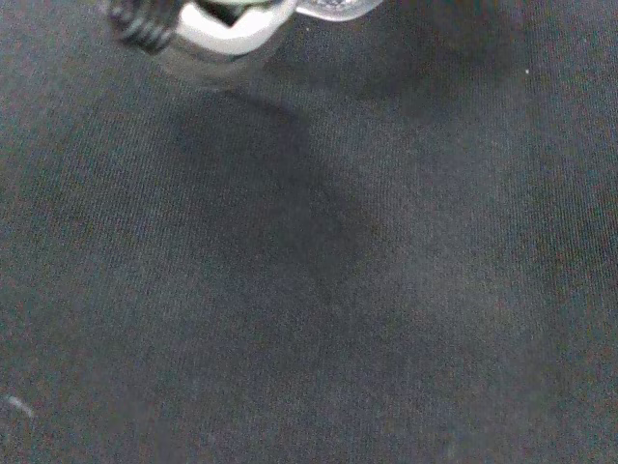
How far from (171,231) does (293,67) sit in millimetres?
52

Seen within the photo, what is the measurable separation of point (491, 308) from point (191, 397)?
0.203ft

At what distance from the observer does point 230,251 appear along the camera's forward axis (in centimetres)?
12.2

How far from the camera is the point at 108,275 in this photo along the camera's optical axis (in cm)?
11.7

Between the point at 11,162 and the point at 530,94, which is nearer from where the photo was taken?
the point at 11,162

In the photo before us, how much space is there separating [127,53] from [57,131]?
26 mm

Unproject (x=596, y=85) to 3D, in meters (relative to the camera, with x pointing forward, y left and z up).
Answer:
(0.150, -0.072, 0.037)

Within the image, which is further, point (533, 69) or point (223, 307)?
point (533, 69)

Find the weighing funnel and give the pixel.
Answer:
(334, 9)

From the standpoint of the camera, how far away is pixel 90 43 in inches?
5.58

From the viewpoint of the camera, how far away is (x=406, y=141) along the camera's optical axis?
0.138 m

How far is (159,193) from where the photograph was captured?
12.6 centimetres

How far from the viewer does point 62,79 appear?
13.7cm

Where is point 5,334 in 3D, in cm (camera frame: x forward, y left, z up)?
(11.1, 5.7, -1.9)

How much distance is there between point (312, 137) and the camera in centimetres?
13.6

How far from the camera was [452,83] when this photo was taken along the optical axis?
0.480ft

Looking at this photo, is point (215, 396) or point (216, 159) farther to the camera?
point (216, 159)
